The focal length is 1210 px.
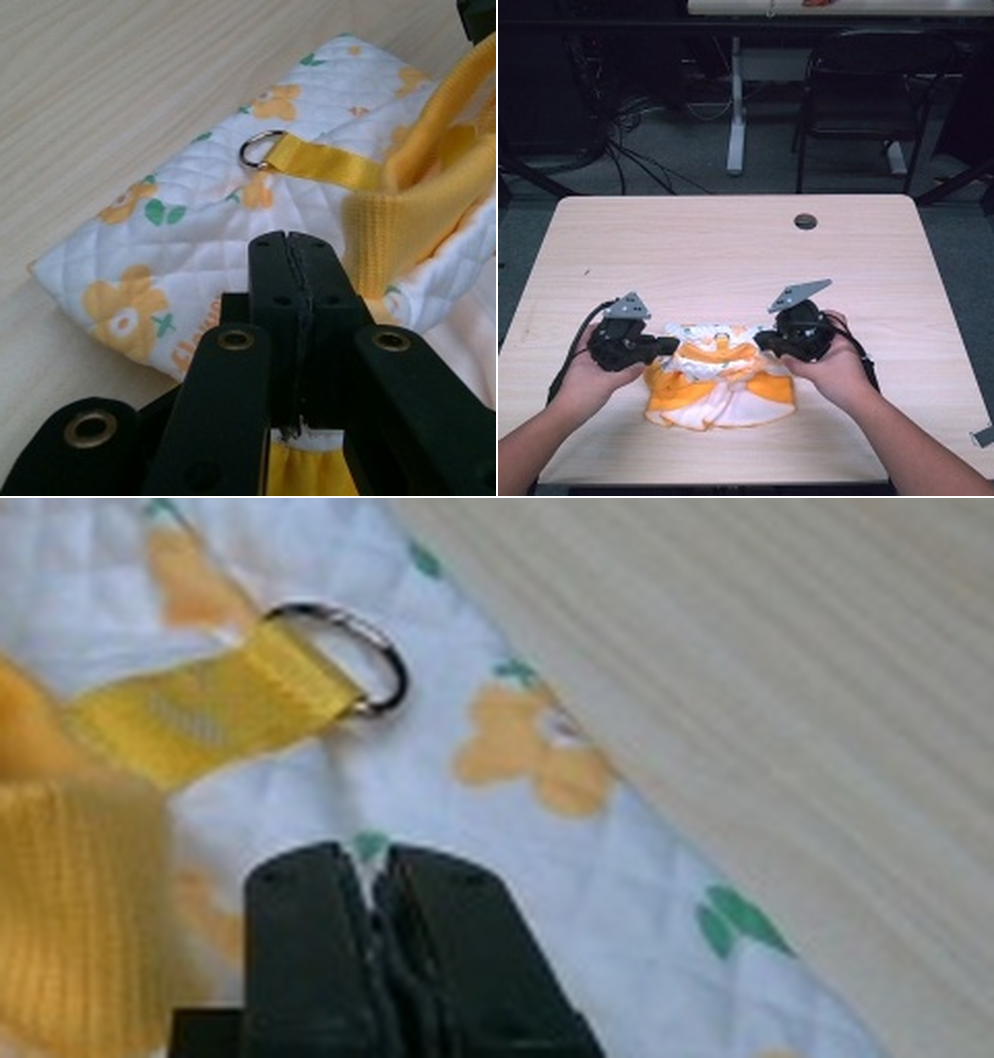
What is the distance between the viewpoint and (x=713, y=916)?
0.559ft

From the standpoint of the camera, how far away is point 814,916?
199 millimetres

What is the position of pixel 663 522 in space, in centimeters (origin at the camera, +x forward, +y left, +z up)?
(23.9, -2.9, 4.7)

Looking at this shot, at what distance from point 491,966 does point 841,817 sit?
0.14 metres

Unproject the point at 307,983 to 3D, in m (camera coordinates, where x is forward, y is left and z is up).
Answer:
(0.079, 0.013, -0.014)

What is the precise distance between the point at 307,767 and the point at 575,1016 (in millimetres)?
94

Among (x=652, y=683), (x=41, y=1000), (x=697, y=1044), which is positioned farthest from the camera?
(x=652, y=683)

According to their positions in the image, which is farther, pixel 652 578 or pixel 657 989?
pixel 652 578

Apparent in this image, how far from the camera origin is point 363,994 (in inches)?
3.09

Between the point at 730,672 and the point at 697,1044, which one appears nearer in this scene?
the point at 697,1044

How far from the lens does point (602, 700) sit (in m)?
0.22

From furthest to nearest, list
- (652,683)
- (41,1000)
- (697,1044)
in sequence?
(652,683), (697,1044), (41,1000)

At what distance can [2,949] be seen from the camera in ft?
0.28

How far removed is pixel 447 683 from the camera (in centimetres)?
18.4

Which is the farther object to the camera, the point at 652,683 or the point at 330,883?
the point at 652,683

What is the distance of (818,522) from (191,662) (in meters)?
0.12

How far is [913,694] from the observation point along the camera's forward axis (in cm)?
22.2

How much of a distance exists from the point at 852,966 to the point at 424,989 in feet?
0.42

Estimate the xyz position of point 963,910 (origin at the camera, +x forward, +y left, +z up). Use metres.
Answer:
(0.201, -0.070, -0.021)

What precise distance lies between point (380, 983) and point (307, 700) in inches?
3.78

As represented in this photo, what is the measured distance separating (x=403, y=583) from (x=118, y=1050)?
118mm

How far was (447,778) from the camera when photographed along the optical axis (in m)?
0.18

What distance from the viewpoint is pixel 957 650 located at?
0.23 metres
